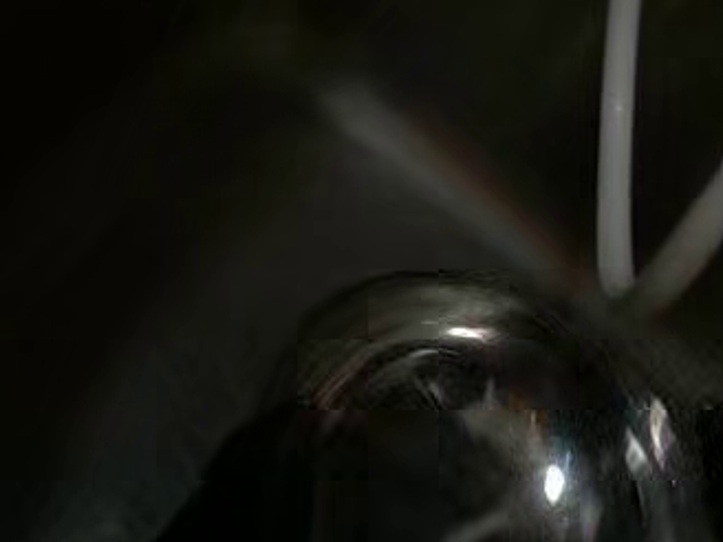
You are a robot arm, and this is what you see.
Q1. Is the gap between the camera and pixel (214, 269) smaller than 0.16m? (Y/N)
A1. N.

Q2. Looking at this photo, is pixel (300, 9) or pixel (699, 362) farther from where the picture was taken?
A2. Pixel (699, 362).

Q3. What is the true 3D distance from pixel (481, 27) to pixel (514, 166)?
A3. 0.065m.

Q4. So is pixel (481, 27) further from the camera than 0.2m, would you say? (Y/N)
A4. Y.

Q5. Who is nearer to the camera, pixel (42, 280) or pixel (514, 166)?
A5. Pixel (42, 280).

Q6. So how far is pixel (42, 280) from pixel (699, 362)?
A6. 0.278m.

